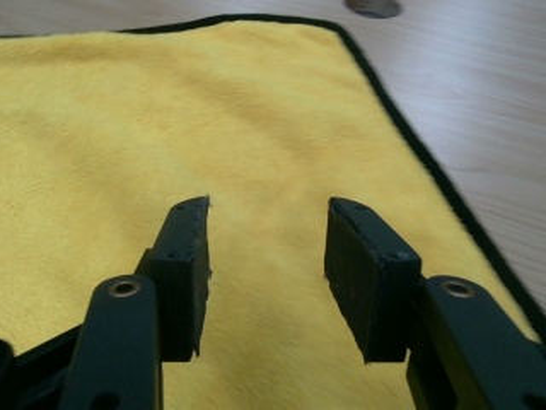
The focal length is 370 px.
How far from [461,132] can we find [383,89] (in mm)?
55

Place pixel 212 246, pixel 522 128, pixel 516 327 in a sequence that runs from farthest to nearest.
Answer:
pixel 522 128 > pixel 212 246 > pixel 516 327

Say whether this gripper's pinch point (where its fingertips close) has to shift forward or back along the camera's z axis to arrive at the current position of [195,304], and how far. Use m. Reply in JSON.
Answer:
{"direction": "back", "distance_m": 0.038}

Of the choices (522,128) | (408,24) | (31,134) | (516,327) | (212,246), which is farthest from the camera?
(408,24)

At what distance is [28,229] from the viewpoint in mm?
164

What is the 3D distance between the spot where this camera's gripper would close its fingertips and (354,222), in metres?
0.03

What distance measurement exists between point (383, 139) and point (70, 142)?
179 mm

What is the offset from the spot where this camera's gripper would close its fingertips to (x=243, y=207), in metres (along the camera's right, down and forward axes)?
(-0.013, -0.005, 0.071)

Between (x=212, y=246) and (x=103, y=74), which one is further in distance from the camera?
(x=103, y=74)

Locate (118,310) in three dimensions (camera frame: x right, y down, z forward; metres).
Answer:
(-0.026, 0.018, 0.061)

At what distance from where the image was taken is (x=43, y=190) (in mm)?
178

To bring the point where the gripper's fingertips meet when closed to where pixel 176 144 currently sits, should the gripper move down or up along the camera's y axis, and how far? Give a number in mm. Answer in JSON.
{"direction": "up", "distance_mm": 41}

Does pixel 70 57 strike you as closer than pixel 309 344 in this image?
No

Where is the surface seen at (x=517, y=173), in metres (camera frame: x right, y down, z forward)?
(0.133, -0.017, 0.215)

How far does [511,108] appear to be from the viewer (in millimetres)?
250

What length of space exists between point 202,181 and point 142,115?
0.07 meters

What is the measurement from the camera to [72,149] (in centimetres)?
19.7

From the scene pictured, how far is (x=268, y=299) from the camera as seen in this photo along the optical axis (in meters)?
0.16

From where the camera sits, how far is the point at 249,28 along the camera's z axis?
0.29 meters

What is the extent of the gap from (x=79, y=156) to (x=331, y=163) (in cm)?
13.9

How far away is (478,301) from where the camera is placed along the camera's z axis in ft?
0.22

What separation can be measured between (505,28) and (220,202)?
0.28 meters

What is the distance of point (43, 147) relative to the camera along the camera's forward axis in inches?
7.69

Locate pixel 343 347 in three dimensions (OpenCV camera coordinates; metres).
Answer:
(0.027, 0.056, 0.148)

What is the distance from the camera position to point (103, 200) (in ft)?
0.58

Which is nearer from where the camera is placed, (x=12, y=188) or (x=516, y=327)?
(x=516, y=327)

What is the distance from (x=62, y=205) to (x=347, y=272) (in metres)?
0.15
